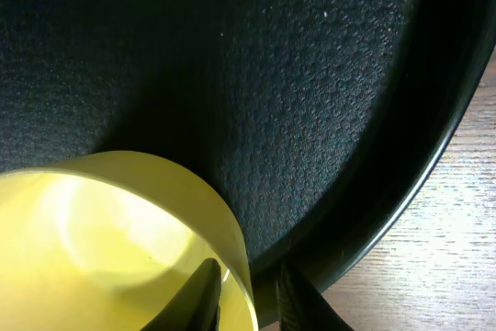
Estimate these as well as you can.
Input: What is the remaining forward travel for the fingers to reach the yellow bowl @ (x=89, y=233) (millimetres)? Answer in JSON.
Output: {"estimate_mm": 51}
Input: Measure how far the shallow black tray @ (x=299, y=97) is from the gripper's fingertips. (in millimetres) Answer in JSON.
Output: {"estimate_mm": 67}
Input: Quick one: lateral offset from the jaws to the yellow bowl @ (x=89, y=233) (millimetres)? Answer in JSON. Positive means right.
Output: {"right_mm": -81}
